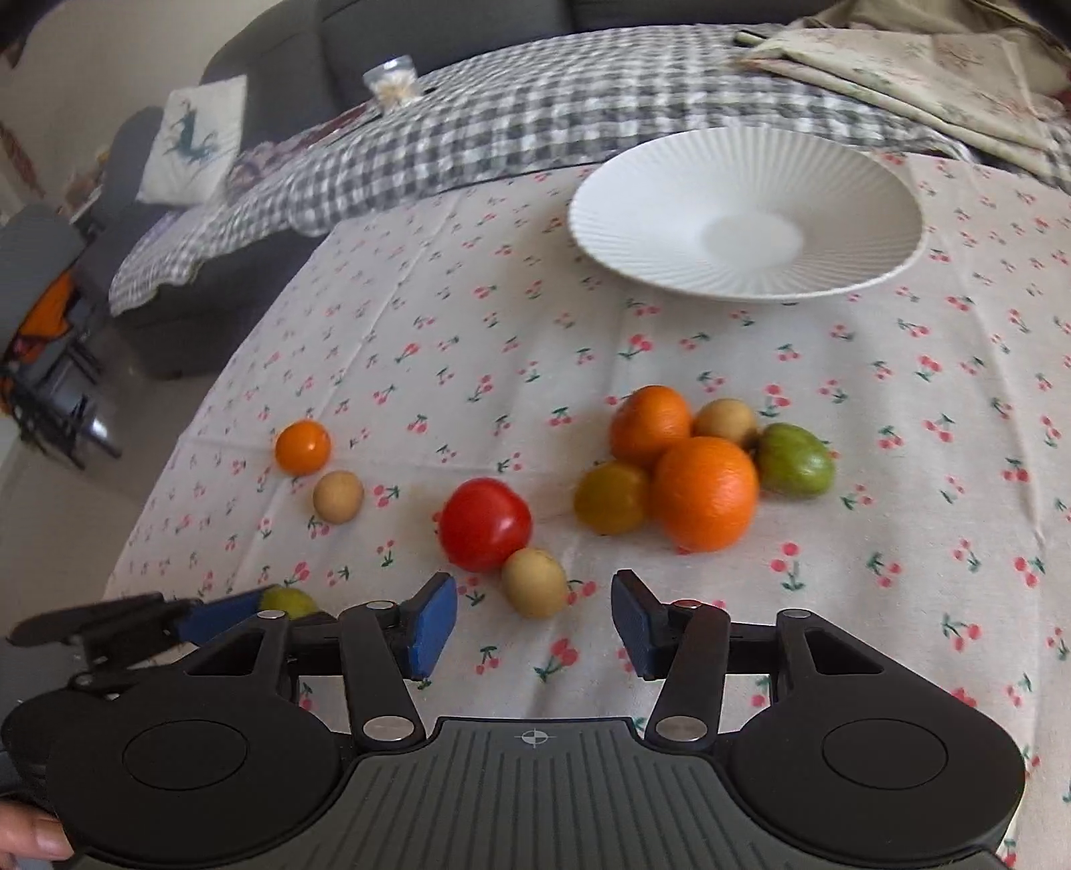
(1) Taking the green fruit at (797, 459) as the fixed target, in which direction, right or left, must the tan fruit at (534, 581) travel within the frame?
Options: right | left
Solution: right
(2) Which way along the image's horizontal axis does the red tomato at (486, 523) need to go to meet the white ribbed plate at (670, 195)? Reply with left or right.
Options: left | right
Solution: right
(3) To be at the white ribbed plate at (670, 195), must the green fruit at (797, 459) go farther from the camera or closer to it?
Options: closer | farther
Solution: farther
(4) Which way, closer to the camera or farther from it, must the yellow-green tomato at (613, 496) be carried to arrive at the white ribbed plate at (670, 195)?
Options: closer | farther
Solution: farther
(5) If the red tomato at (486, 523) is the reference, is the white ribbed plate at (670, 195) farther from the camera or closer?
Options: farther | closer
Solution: farther
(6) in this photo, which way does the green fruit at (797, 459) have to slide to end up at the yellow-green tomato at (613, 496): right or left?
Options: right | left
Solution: left
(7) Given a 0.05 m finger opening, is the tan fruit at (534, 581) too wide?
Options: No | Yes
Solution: No
